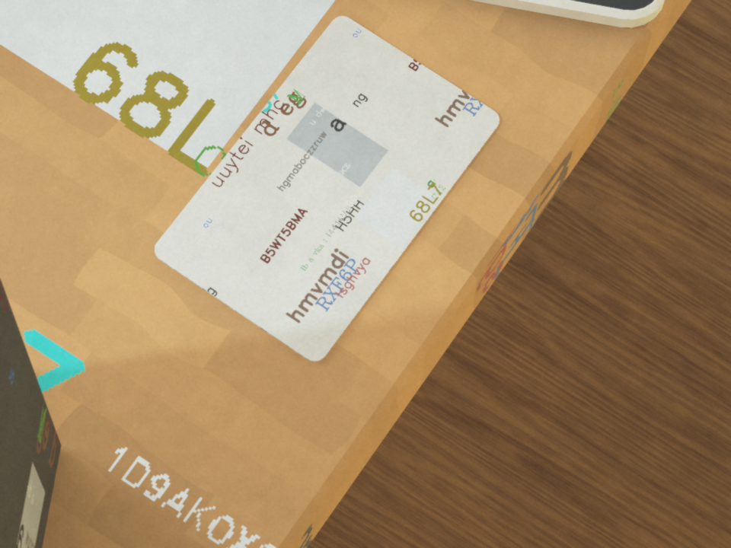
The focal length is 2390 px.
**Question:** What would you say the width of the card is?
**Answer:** 5.4 centimetres

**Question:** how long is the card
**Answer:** 8.6 centimetres

